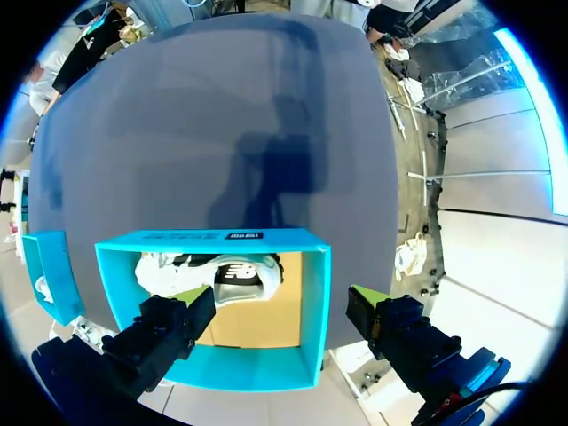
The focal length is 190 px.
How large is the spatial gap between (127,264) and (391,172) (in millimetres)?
609

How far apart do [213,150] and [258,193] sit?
126 millimetres

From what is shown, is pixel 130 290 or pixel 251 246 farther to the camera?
pixel 130 290

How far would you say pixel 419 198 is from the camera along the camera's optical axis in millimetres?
1249

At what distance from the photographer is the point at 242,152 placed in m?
0.340

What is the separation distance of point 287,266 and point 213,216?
175 millimetres

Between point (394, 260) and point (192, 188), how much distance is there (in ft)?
1.598

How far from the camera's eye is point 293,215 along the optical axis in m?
0.360

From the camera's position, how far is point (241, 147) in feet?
1.113

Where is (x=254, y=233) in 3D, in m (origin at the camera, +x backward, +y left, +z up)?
(-0.297, 0.045, -0.027)

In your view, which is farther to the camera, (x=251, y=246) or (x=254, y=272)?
(x=254, y=272)

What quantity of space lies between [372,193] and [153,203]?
0.472 meters

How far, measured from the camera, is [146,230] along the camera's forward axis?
0.326m

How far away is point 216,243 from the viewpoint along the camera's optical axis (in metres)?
0.236

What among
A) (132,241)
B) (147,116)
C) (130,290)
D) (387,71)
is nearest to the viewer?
(132,241)

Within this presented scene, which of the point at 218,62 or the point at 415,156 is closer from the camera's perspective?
the point at 218,62

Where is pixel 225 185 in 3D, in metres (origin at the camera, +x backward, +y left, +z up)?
(-0.342, 0.108, 0.061)

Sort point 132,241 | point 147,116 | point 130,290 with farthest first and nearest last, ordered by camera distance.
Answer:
point 147,116, point 130,290, point 132,241

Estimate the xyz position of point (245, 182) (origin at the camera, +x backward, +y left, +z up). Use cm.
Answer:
(-34.6, 7.0, 6.6)

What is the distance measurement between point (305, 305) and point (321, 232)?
0.492ft

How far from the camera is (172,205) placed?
1.093 ft

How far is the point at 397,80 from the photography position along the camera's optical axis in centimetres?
115.0

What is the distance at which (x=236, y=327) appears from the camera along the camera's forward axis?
0.363 meters
